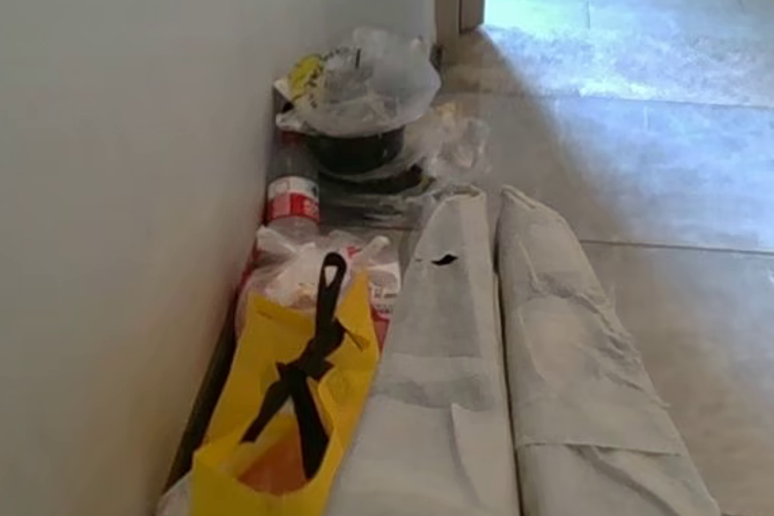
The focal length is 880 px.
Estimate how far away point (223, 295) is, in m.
1.004
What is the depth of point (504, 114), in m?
1.443
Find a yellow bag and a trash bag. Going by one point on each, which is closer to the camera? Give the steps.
Yellow bag: pixel (306, 356), depth: about 71.8 cm
Trash bag: pixel (360, 90), depth: about 112.9 cm
Depths: 71.8 < 112.9
Answer: yellow bag
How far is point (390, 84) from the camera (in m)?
1.126
